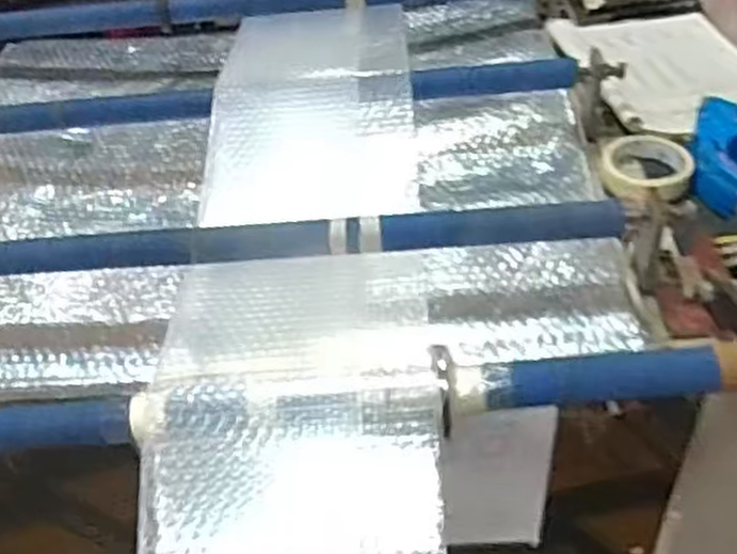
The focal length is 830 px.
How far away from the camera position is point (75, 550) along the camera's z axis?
1172mm

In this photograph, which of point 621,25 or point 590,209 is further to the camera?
point 621,25

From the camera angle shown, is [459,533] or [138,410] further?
[459,533]

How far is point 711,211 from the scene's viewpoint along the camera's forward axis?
0.91 metres

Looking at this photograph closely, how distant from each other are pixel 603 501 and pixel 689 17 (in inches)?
27.35

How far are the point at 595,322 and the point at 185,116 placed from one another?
2.109 ft

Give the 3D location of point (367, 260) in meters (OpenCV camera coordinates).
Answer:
(-0.001, -0.016, 0.849)

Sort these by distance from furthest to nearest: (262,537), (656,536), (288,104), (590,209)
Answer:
(656,536)
(288,104)
(590,209)
(262,537)

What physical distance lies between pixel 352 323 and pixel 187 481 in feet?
0.80

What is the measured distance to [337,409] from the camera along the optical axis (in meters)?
0.63

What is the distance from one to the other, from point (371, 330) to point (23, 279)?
1.325 ft

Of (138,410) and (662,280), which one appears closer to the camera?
(138,410)

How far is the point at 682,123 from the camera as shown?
3.203 feet

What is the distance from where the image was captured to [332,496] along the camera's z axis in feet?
1.99

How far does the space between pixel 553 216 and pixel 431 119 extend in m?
0.33

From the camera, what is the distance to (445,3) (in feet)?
4.06

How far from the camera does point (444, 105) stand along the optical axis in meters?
1.07

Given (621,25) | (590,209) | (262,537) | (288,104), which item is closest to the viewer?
(262,537)

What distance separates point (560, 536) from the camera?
3.528ft

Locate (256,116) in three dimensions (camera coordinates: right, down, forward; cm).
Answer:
(-12.6, -17.9, 92.2)

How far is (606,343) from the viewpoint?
2.526 feet

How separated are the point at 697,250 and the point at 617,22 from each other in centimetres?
49.1

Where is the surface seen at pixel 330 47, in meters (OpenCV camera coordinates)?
(-0.048, -0.285, 1.024)
